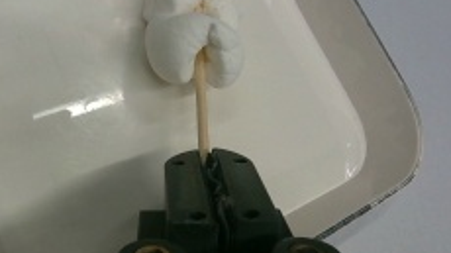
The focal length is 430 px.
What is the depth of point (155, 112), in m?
0.127
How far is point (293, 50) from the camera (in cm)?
15.9
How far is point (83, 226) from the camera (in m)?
0.108
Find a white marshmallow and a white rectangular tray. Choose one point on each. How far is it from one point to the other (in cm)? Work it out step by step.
White marshmallow: pixel (177, 36), depth ≈ 10.0 cm
White rectangular tray: pixel (50, 120), depth ≈ 11.3 cm
Difference in the image plane ≈ 3.8 cm
Depth difference = 11.3 − 10.0 = 1.3 cm
Distance = √(difference in the image plane² + depth difference²) = √(3.8² + 1.3²) = 4.0 cm
